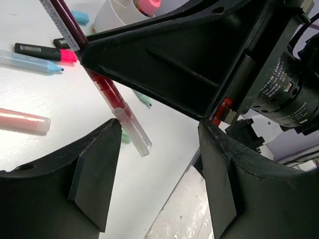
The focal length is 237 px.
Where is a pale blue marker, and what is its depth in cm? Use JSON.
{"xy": [29, 61], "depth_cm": 39.0}
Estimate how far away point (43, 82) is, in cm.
40.2
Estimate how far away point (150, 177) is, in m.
0.45
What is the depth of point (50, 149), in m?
0.35
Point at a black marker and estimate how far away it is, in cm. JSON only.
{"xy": [37, 50], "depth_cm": 41.1}
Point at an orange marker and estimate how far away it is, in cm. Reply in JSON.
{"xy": [13, 120], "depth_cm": 32.6}
